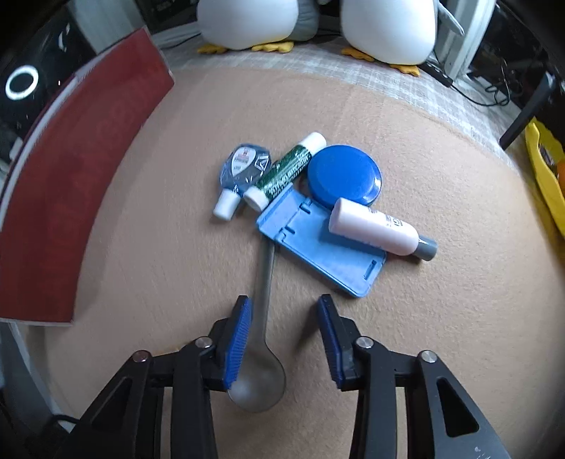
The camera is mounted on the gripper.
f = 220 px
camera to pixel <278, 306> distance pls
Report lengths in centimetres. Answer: around 12.7 centimetres
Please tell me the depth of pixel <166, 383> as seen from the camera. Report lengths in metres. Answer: around 0.061 metres
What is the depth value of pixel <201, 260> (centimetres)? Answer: around 13.8 centimetres
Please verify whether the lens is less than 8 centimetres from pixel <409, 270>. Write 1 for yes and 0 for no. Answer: 0
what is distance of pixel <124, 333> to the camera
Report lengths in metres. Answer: around 0.128 metres
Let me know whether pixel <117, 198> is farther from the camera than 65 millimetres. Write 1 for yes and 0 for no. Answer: 1
